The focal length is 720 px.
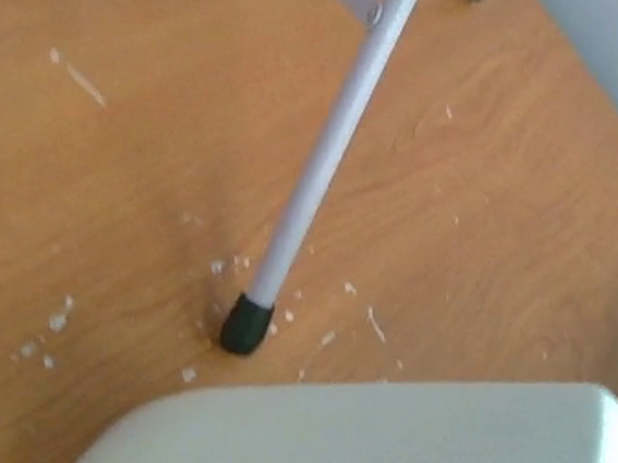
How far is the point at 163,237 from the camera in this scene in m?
0.334

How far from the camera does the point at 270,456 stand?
0.192 m

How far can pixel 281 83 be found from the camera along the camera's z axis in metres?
0.423

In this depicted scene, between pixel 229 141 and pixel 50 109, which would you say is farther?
pixel 229 141

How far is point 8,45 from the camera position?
328 mm

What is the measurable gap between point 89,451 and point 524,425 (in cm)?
17.7

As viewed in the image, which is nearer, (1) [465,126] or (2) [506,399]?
(2) [506,399]

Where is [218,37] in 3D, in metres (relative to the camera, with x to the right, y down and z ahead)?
(-0.051, -0.109, 0.409)

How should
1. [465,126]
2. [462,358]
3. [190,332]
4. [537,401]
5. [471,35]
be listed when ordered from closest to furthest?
[537,401], [190,332], [462,358], [465,126], [471,35]

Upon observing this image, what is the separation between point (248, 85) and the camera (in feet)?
1.333

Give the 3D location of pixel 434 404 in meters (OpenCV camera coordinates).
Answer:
(0.030, 0.041, 0.171)

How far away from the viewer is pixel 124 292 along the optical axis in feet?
1.022

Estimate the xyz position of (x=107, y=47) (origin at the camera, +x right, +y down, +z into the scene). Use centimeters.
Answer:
(-10.0, -9.2, 36.1)

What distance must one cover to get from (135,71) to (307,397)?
0.221 meters

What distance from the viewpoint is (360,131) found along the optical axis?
44.7 centimetres

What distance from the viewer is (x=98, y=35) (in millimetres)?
360

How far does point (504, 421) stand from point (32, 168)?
233 mm

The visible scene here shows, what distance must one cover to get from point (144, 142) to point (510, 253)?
262mm

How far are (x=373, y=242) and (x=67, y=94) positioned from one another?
18.2cm

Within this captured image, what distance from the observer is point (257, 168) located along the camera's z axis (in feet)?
1.262

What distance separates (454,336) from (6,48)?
280mm

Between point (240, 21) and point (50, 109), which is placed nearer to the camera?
point (50, 109)

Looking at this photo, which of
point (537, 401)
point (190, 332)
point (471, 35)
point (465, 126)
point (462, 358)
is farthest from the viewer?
point (471, 35)
